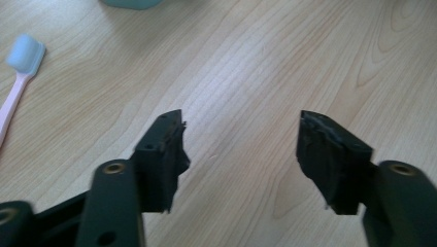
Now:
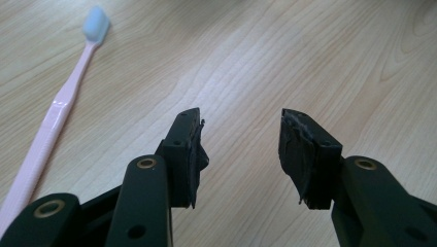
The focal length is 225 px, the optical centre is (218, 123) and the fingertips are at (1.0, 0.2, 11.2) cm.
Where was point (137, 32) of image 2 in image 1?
[77, 57]
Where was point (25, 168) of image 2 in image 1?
out of view
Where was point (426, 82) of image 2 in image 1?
[409, 84]
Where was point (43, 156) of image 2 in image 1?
out of view
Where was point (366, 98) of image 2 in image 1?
[341, 108]
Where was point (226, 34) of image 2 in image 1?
[177, 50]
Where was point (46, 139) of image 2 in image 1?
out of view
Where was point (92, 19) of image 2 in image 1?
[18, 49]
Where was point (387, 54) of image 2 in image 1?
[362, 55]
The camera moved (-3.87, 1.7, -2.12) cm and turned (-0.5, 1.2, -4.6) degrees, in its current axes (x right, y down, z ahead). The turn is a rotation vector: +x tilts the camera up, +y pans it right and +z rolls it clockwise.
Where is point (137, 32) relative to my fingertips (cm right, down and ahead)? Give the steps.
Same point in image 1: (77, 57)
Lens distortion: small
Corrected for the turn = (77, 57) rotated by (0.5, -1.2, 4.6) degrees = (76, 42)
Parallax in x = 76 - 137 = -61 px
Pixels from centre = 76 - 218 = -142 px
Depth = (focal length * move right - pixels from centre * move ahead) / parallax = (225 * (-3.87) - (-142) * (-2.12)) / (-61) = (-870.75 - 301.04) / (-61) = -1171.79 / (-61) = 19.2 cm
Right of the camera: about -7.0 cm
Down from the camera: about -7.9 cm
Offset = (right, down, depth) - fingertips = (-7.0, -7.9, 19.2) - (1.0, 0.2, 11.2) = (-8.0, -8.1, 8.0) cm
Would the fingertips close on that exact spot? no
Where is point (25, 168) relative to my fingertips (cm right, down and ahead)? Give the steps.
Same point in image 1: out of view, so can't triangulate
Depth: about 14.3 cm
Right of the camera: about -12.5 cm
Down from the camera: about 2.9 cm
Offset = (right, down, depth) - fingertips = (-12.5, 2.9, 14.3) - (1.0, 0.2, 11.2) = (-13.5, 2.7, 3.1) cm
Would the fingertips close on that exact spot? no
